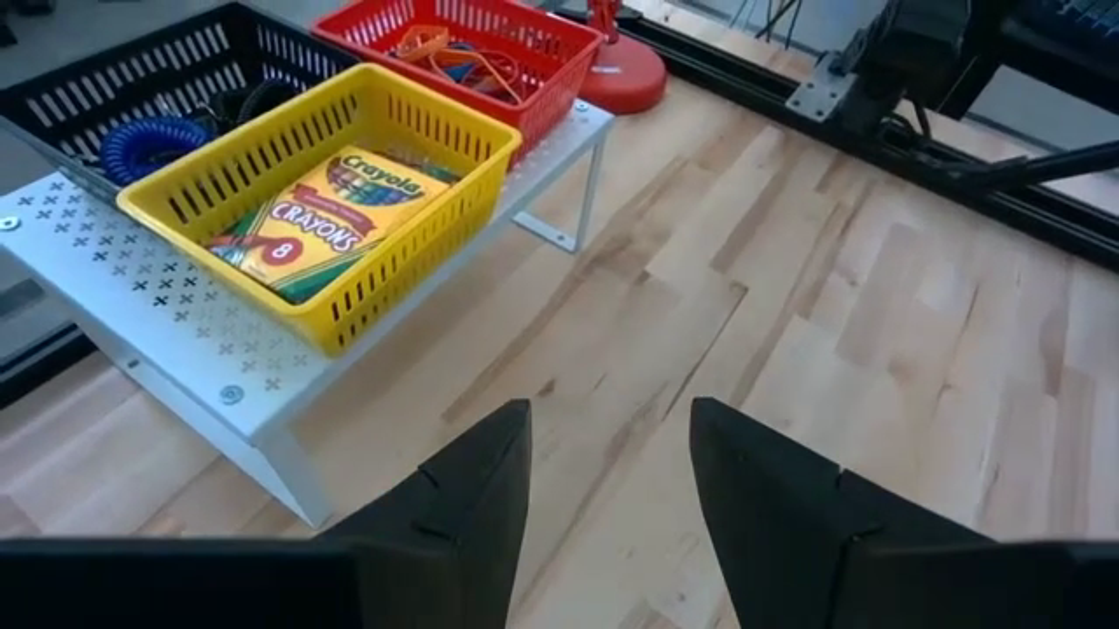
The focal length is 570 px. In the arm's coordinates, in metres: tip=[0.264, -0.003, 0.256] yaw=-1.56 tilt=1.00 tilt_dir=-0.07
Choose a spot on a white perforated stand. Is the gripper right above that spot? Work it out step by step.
White perforated stand: pixel (168, 324)
Going straight down, the gripper lands: below the image
Gap right in the image: about -0.185 m
Gap up in the image: about 0.109 m
Image right, in the arm's axes = (cos(yaw), sin(yaw)) = (cos(-1.56), sin(-1.56)) = (0.011, -1.000)
Image up, in the arm's axes = (-sin(yaw), cos(yaw)) = (1.000, 0.011)
Move = gap right * image right + gap up * image up = -0.185 * (0.011, -1.000) + 0.109 * (1.000, 0.011) = (0.107, 0.186) m
New position = tip + move = (0.264, -0.003) + (0.107, 0.186) = (0.371, 0.183) m
Distance to move = sqrt(0.107^2 + 0.186^2) = 0.215 m
Lined up (within 0.02 m)? 0.215 >= 0.02, so no
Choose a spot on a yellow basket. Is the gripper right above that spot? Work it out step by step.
Yellow basket: pixel (420, 245)
Going straight down, the gripper lands: below the image
Gap right in the image: about -0.067 m
Gap up in the image: about 0.140 m
Image right, in the arm's axes = (cos(yaw), sin(yaw)) = (cos(-1.56), sin(-1.56)) = (0.011, -1.000)
Image up, in the arm's axes = (-sin(yaw), cos(yaw)) = (1.000, 0.011)
Move = gap right * image right + gap up * image up = -0.067 * (0.011, -1.000) + 0.140 * (1.000, 0.011) = (0.139, 0.069) m
New position = tip + move = (0.264, -0.003) + (0.139, 0.069) = (0.403, 0.066) m
Distance to move = sqrt(0.139^2 + 0.069^2) = 0.155 m
Lined up (within 0.02 m)? 0.155 >= 0.02, so no
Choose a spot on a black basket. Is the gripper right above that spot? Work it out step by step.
Black basket: pixel (90, 88)
Going straight down, the gripper lands: below the image
Gap right in the image: about -0.258 m
Gap up in the image: about 0.232 m
Image right, in the arm's axes = (cos(yaw), sin(yaw)) = (cos(-1.56), sin(-1.56)) = (0.011, -1.000)
Image up, in the arm's axes = (-sin(yaw), cos(yaw)) = (1.000, 0.011)
Move = gap right * image right + gap up * image up = -0.258 * (0.011, -1.000) + 0.232 * (1.000, 0.011) = (0.229, 0.261) m
New position = tip + move = (0.264, -0.003) + (0.229, 0.261) = (0.493, 0.258) m
Distance to move = sqrt(0.229^2 + 0.261^2) = 0.347 m
Lined up (within 0.02 m)? 0.347 >= 0.02, so no
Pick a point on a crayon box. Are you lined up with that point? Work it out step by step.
Crayon box: pixel (341, 207)
Going straight down, the gripper lands: below the image
Gap right in the image: about -0.108 m
Gap up in the image: about 0.159 m
Image right, in the arm's axes = (cos(yaw), sin(yaw)) = (cos(-1.56), sin(-1.56)) = (0.011, -1.000)
Image up, in the arm's axes = (-sin(yaw), cos(yaw)) = (1.000, 0.011)
Move = gap right * image right + gap up * image up = -0.108 * (0.011, -1.000) + 0.159 * (1.000, 0.011) = (0.158, 0.110) m
New position = tip + move = (0.264, -0.003) + (0.158, 0.110) = (0.422, 0.107) m
Distance to move = sqrt(0.158^2 + 0.110^2) = 0.193 m
Lined up (within 0.02 m)? 0.193 >= 0.02, so no
